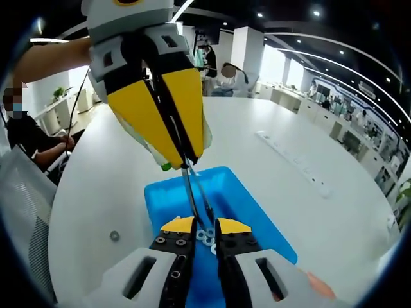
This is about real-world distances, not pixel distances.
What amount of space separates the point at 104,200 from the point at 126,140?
0.623ft

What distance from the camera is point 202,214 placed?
185 millimetres

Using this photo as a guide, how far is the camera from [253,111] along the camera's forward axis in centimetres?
60.4

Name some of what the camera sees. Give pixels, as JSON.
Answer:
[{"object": "tweezers", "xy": [191, 193]}]

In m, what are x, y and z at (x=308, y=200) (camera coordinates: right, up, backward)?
(0.211, -0.090, -0.212)

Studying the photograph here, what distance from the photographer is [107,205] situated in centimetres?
16.8

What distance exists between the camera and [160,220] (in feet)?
0.54

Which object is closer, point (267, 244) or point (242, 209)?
point (267, 244)

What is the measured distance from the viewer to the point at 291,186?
0.794 ft

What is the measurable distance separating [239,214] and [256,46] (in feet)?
14.53

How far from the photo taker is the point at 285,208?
19.9 centimetres

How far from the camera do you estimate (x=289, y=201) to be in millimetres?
211

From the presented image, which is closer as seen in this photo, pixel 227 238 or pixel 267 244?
pixel 227 238

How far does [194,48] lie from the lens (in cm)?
133.5

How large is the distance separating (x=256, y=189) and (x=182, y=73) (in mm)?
226

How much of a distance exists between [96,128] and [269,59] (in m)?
4.98

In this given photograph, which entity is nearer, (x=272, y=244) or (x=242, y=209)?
(x=272, y=244)

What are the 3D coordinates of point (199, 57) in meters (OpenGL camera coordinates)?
(-0.094, 1.302, -1.438)
